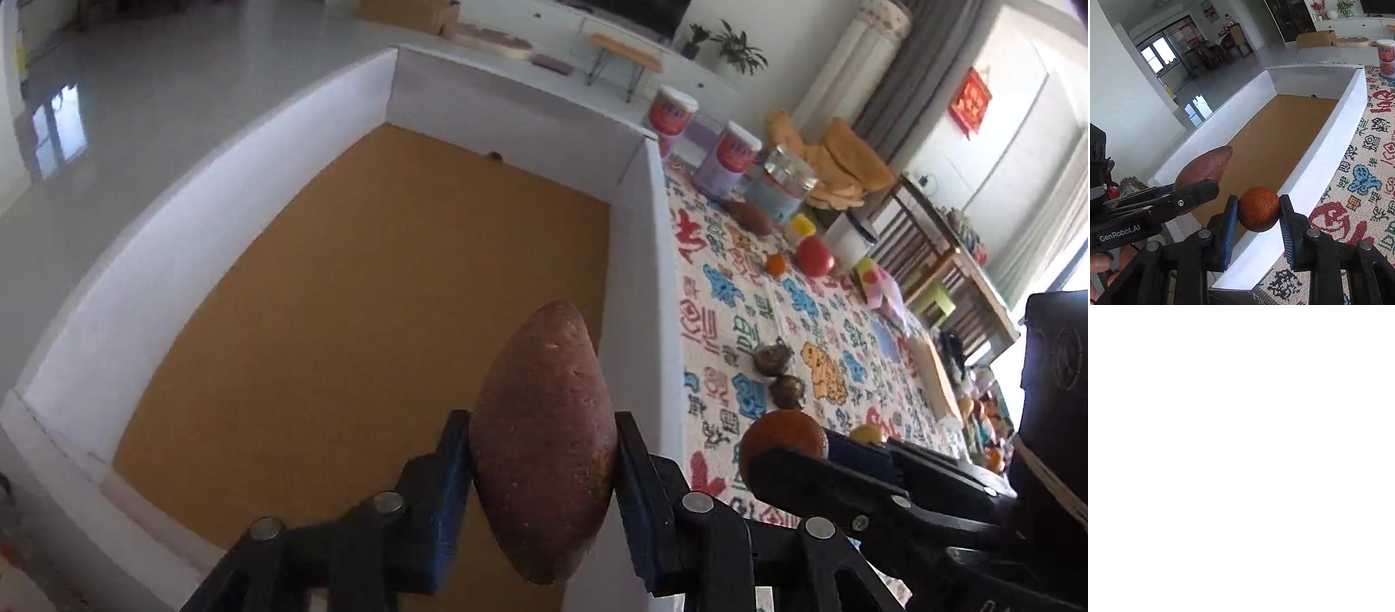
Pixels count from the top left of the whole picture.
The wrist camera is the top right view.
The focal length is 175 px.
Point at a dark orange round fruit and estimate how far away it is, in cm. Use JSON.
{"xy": [1258, 209], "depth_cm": 10.9}
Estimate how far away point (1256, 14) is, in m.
3.219
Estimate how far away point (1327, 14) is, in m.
1.945
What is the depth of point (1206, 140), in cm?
43.1
